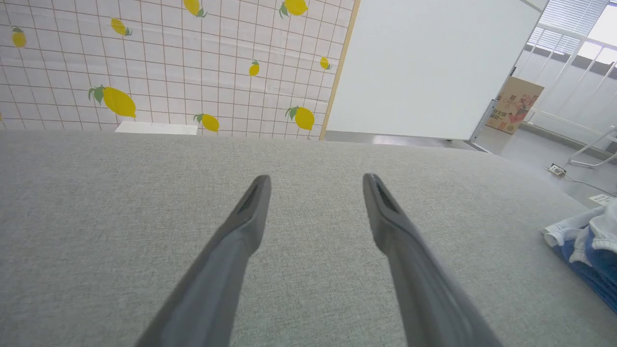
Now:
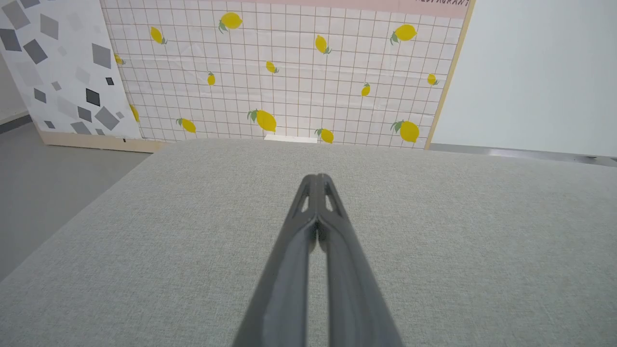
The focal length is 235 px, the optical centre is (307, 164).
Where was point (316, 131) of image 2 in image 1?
[195, 117]
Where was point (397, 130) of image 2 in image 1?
[292, 117]
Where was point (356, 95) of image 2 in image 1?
[243, 74]
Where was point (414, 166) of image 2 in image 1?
[303, 163]
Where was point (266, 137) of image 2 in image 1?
[121, 125]
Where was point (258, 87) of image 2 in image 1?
[101, 54]
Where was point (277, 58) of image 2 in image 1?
[128, 15]
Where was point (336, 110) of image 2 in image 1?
[219, 91]
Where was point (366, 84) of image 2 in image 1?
[254, 61]
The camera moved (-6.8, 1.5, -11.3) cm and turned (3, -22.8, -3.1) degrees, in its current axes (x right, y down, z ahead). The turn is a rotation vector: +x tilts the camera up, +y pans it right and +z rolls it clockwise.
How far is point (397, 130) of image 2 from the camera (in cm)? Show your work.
Same point in image 1: (292, 117)
Lens distortion: small
Without the rotation = (292, 117) rotated by (-3, 22.8, 3.1) degrees = (391, 129)
Shift in x = 391 − 397 = -6 px, too small to triangulate
Depth by eye ≈ 94.3 cm
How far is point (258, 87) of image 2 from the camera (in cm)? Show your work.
Same point in image 1: (101, 54)
Lens distortion: too large to triangulate
Depth by eye ≈ 88.8 cm
